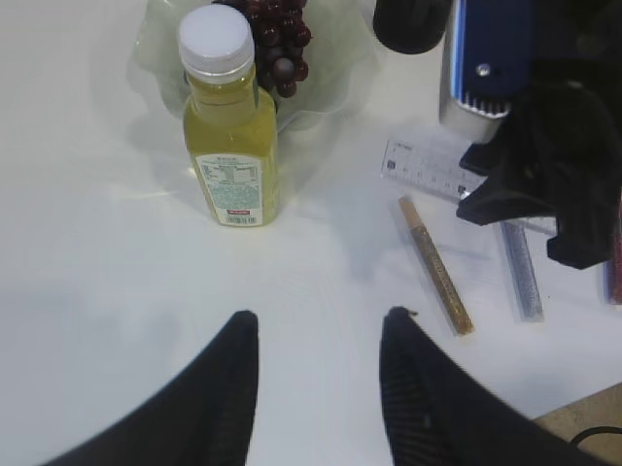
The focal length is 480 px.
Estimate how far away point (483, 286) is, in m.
0.414
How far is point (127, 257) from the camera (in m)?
0.411
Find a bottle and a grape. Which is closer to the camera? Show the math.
Bottle: pixel (229, 116), depth ≈ 29.2 cm
Grape: pixel (286, 89), depth ≈ 43.8 cm
Comparison: 29.2 < 43.8
Answer: bottle
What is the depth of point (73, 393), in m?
0.365
